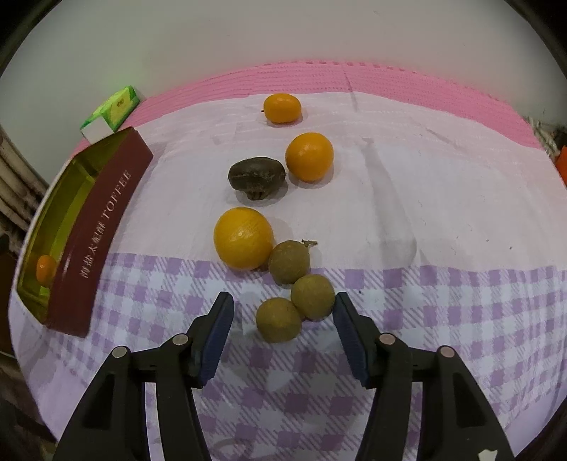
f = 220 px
- The spot at (273, 268) vs the spot at (293, 65): is the first one farther from the camera?
- Nope
- So which is further, the spot at (309, 304) or the spot at (431, 125)? Answer in a sentence.
- It would be the spot at (431, 125).
- From this vantage point, how far off is the spot at (141, 320)? Tell me briefly.
- 5 inches from the camera.
- Estimate how far the spot at (293, 65) lies from the spot at (340, 309) in the physical scene. Answer in a sentence.
- I'd say 16 inches.
- Estimate depth: the spot at (340, 309). Answer in a sentence.
- It's 4 inches away.
